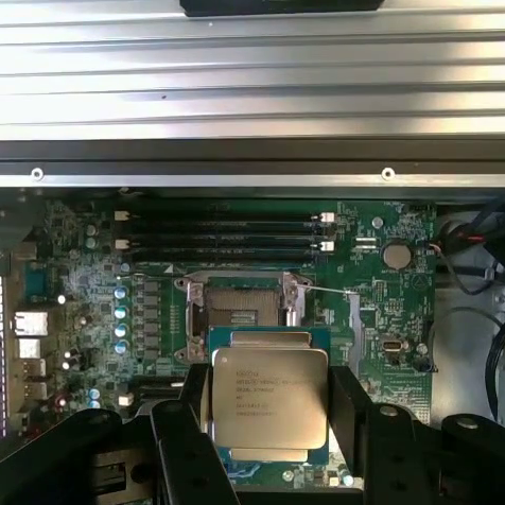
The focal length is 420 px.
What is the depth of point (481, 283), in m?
0.318
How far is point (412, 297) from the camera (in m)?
0.315
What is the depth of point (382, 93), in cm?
32.3
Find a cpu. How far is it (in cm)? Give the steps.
Pixel: (270, 398)
Edge pixels: (269, 328), (269, 462)
Apparent size = 462 − 328 = 134 px
Real size ≈ 4.4 cm
Distance = focal length × real size ÷ apparent size = 420 × 4.4 ÷ 134 = 13.8 cm
